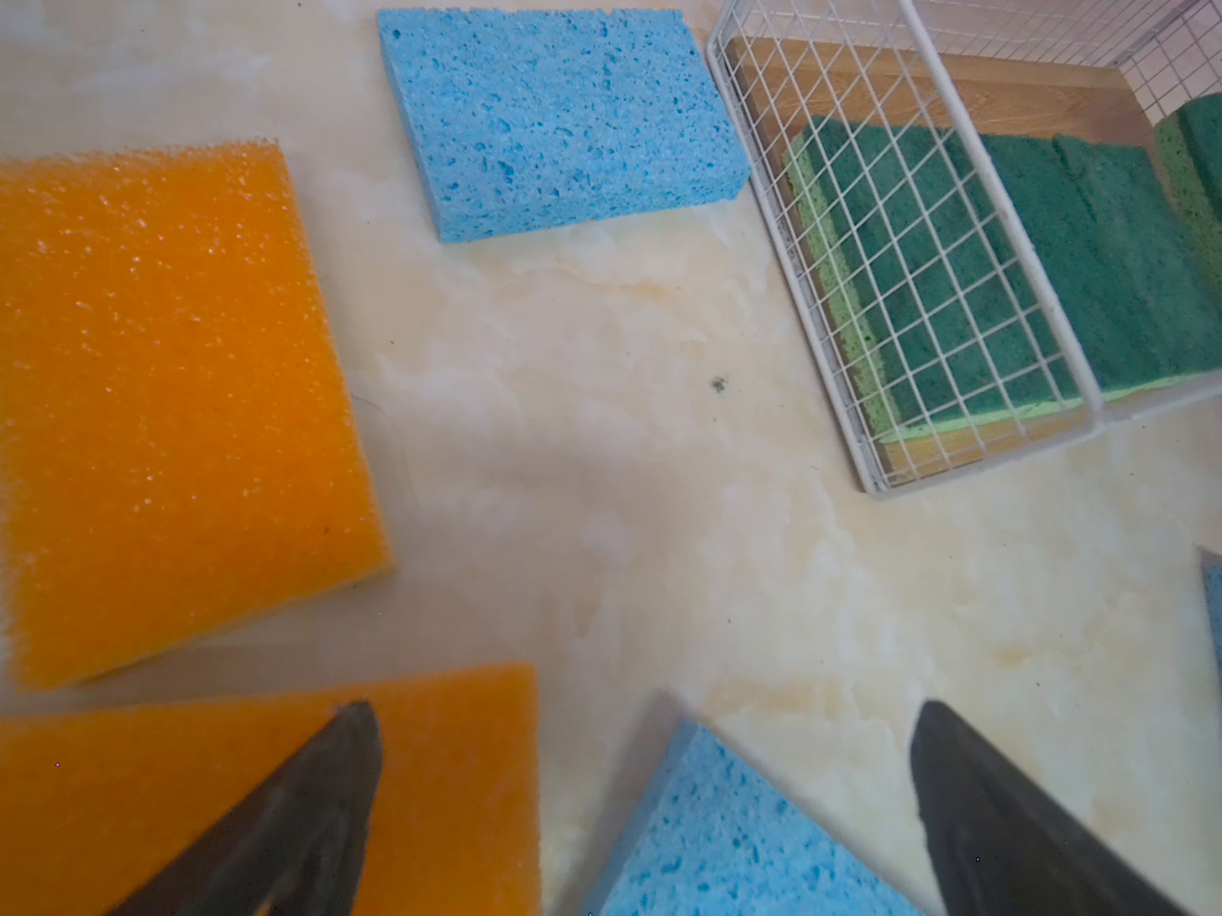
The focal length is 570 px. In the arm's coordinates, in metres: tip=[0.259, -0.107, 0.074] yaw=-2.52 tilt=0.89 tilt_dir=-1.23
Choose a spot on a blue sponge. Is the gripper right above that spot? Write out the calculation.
Blue sponge: at (726, 834)
Where the gripper would land: (552, 704)
Error right in the image: about 0.044 m
Error up in the image: about -0.029 m
Image right, in the arm's axes = (cos(yaw), sin(yaw)) = (cos(-2.52), sin(-2.52)) = (-0.813, -0.582)
Image up, in the arm's axes = (-sin(yaw), cos(yaw)) = (0.582, -0.813)
Move = error right * image right + error up * image up = 0.044 * (-0.813, -0.582) + (-0.029) * (0.582, -0.813) = (-0.053, -0.002) m
New position = tip + move = (0.259, -0.107) + (-0.053, -0.002) = (0.206, -0.109) m
Distance to move = sqrt((-0.053)^2 + (-0.002)^2) = 0.053 m
Lined up (within 0.02 m)? 0.053 >= 0.02, so no
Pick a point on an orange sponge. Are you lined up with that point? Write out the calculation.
Orange sponge: at (116, 798)
Where the gripper would land: (552, 704)
Error right in the image: about -0.086 m
Error up in the image: about -0.012 m
Image right, in the arm's axes = (cos(yaw), sin(yaw)) = (cos(-2.52), sin(-2.52)) = (-0.813, -0.582)
Image up, in the arm's axes = (-sin(yaw), cos(yaw)) = (0.582, -0.813)
Move = error right * image right + error up * image up = -0.086 * (-0.813, -0.582) + (-0.012) * (0.582, -0.813) = (0.063, 0.060) m
New position = tip + move = (0.259, -0.107) + (0.063, 0.060) = (0.322, -0.047) m
Distance to move = sqrt(0.063^2 + 0.060^2) = 0.087 m
Lined up (within 0.02 m)? 0.087 >= 0.02, so no
